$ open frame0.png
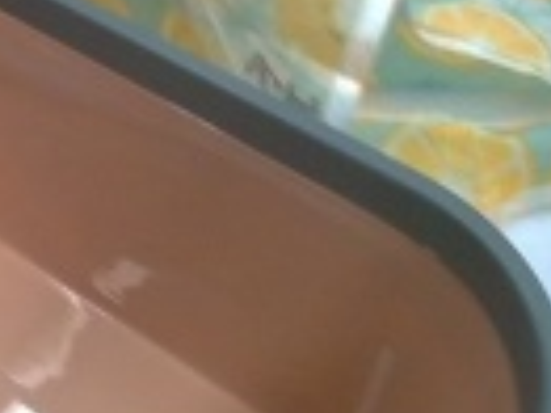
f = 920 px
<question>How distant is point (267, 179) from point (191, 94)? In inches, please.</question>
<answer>0.9 in</answer>
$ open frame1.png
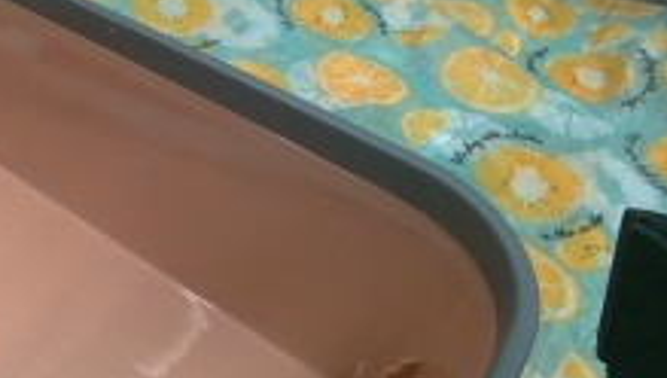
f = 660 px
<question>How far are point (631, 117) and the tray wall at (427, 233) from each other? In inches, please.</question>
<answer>9.3 in</answer>
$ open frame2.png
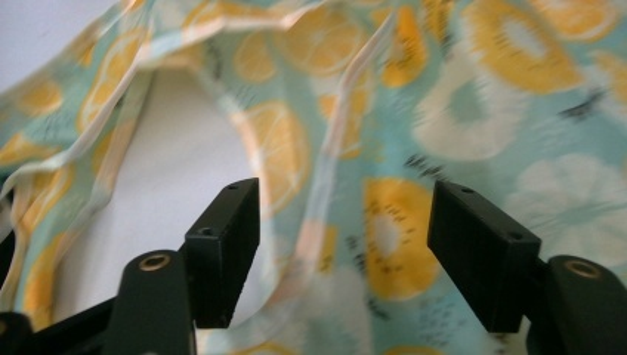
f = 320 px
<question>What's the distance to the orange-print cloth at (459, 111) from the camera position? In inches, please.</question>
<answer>5.1 in</answer>
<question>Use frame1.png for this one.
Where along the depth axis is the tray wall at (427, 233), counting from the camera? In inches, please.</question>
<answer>6.5 in</answer>
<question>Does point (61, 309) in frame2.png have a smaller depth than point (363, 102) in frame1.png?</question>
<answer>Yes</answer>
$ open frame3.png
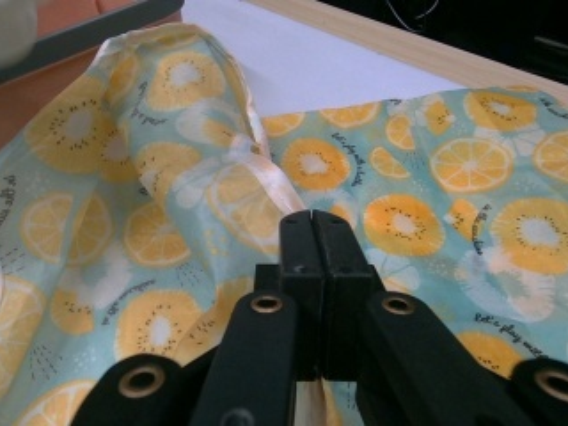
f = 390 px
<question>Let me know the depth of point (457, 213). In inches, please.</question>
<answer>9.4 in</answer>
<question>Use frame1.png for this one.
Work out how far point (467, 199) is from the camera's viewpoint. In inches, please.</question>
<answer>6.1 in</answer>
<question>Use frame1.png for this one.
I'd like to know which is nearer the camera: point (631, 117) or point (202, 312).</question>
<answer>Point (202, 312)</answer>
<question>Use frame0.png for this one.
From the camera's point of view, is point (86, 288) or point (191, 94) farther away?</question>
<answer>Point (86, 288)</answer>
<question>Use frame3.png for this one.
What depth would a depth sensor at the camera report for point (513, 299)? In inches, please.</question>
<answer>8.0 in</answer>
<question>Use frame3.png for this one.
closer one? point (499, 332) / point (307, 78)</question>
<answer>Point (499, 332)</answer>
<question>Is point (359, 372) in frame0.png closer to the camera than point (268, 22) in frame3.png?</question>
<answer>Yes</answer>
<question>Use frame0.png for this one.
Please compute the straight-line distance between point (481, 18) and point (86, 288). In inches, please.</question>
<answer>7.5 in</answer>
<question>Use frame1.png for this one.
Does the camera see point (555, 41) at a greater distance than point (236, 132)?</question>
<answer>Yes</answer>
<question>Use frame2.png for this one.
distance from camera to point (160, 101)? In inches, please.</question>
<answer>6.3 in</answer>
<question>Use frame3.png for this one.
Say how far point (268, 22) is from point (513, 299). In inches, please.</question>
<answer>14.1 in</answer>
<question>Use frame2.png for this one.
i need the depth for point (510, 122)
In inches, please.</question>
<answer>4.8 in</answer>
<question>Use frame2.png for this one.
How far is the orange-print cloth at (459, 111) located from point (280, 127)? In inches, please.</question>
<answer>2.9 in</answer>
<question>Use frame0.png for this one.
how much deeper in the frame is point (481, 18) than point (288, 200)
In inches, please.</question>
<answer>6.6 in</answer>
